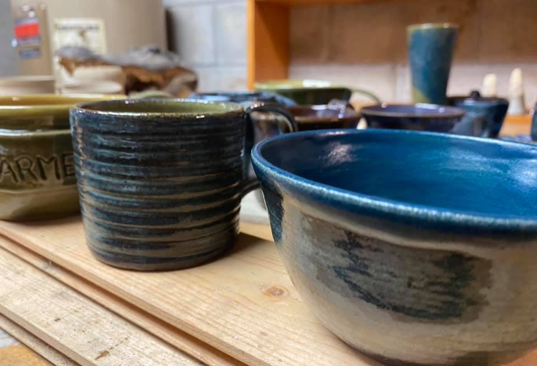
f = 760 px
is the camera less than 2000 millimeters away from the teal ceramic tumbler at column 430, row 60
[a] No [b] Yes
b
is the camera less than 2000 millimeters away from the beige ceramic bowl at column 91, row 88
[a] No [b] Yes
b
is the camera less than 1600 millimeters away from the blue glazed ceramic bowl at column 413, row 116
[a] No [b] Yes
b
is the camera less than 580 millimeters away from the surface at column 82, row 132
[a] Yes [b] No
b
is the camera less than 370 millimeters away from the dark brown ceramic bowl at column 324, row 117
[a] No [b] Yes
a
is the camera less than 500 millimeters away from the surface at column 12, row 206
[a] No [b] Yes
a
